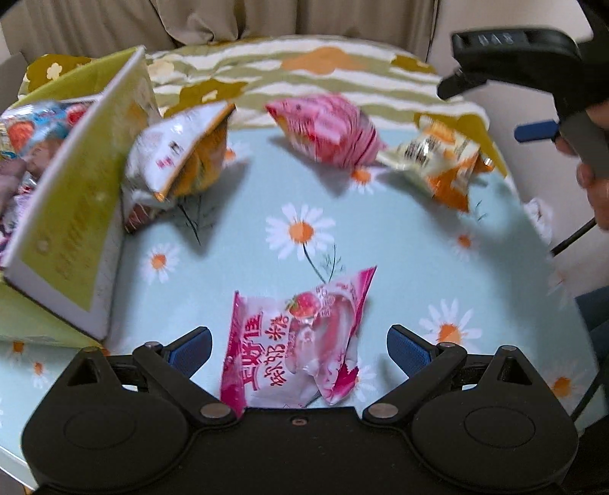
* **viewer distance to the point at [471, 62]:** 0.119 m.
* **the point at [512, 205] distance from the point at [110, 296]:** 0.415 m.
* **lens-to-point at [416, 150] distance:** 0.240 m.
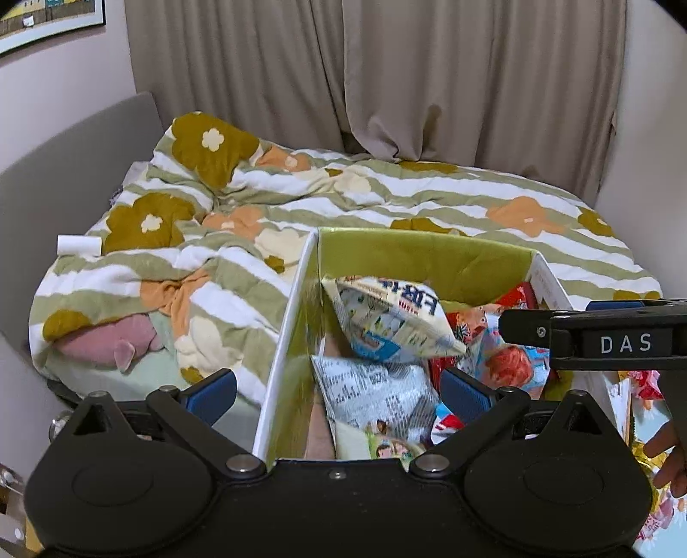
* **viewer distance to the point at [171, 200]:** 0.841 m.
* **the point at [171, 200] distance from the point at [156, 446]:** 0.966 m.
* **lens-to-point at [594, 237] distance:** 0.851 m.
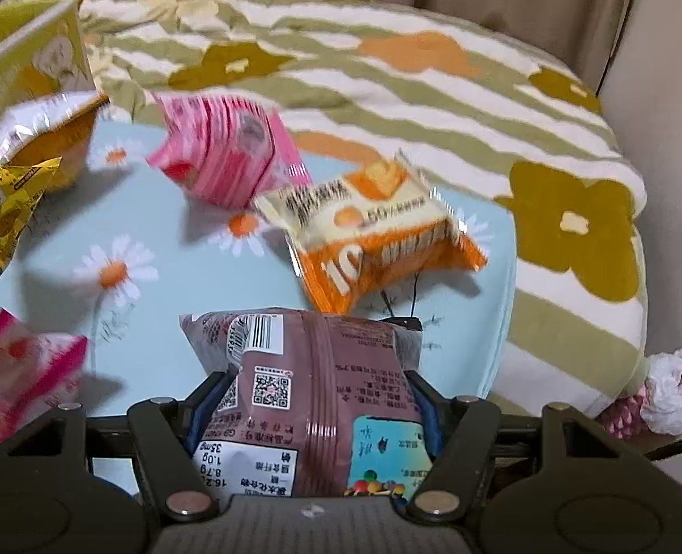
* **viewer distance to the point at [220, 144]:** 0.246 m.
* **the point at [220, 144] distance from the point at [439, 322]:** 0.175 m.
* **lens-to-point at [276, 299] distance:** 0.255 m.
